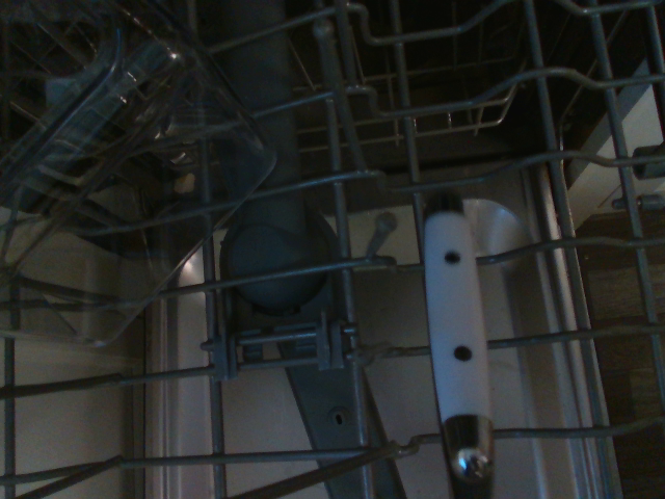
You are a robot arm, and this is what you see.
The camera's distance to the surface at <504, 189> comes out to 24 inches.
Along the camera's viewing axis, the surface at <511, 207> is 24 inches out.
